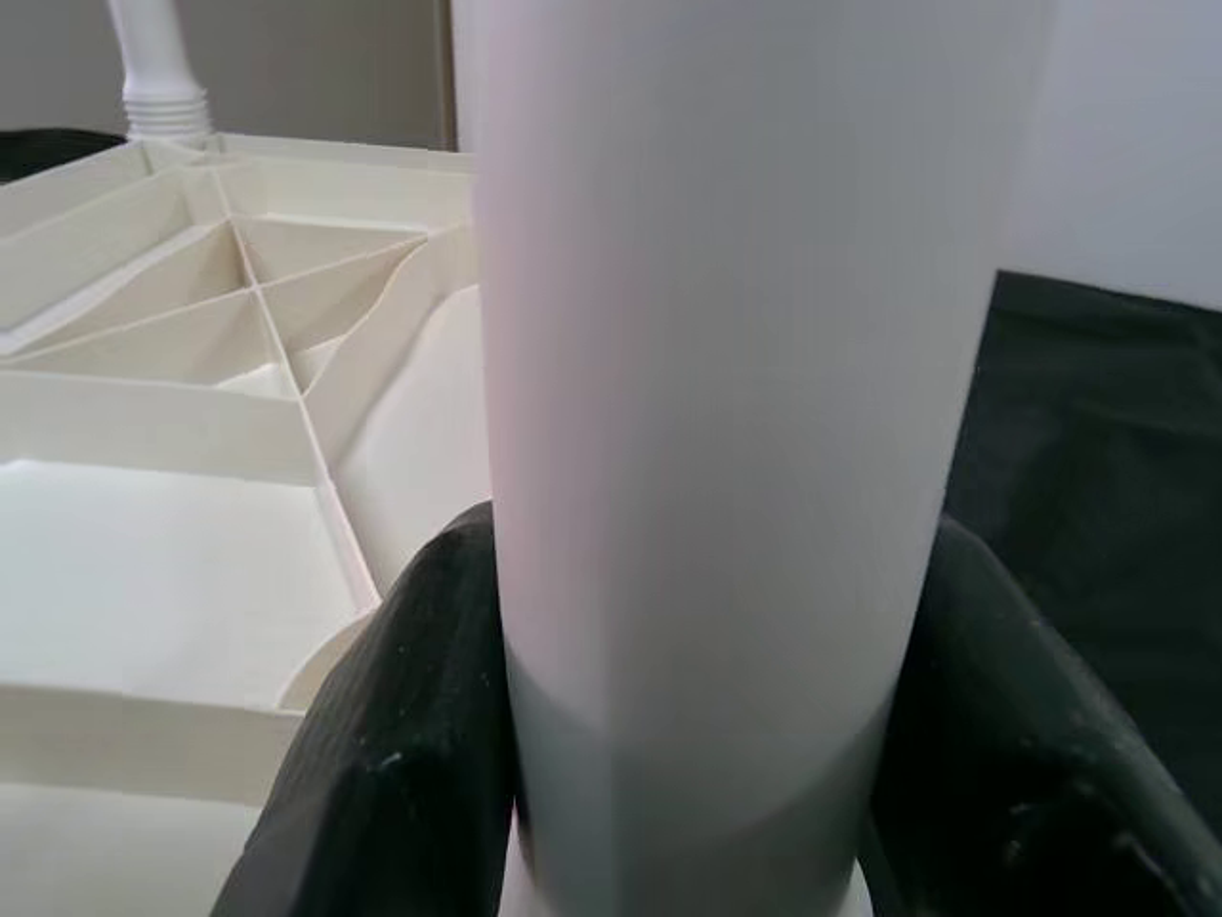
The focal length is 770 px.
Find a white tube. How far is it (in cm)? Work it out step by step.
Pixel: (163, 96)
Opposite edges: (124, 78), (190, 67)
Size in pixels = √((190 - 124)² + (78 - 67)²) = 67 px
True size ≈ 3.6 cm
Distance = focal length · true size / size in pixels = 770 · 3.6 / 67 = 41.4 cm
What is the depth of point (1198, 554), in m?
0.228
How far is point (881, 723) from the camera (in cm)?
6.3
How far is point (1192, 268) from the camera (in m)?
0.394
